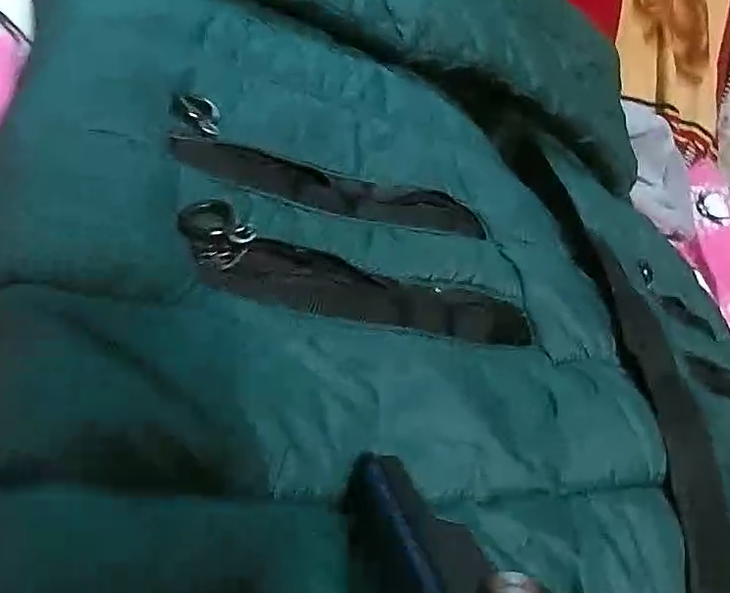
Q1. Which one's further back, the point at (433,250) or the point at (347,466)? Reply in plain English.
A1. The point at (433,250).

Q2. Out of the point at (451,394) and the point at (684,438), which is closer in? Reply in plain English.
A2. The point at (451,394) is nearer the lens.

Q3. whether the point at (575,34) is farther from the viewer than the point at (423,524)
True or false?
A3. true

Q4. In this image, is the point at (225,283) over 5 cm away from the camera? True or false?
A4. true

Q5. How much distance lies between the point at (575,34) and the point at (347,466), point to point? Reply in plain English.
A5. Roughly 44 cm in a straight line.

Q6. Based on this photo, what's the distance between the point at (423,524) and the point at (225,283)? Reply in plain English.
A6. I get 6 cm.

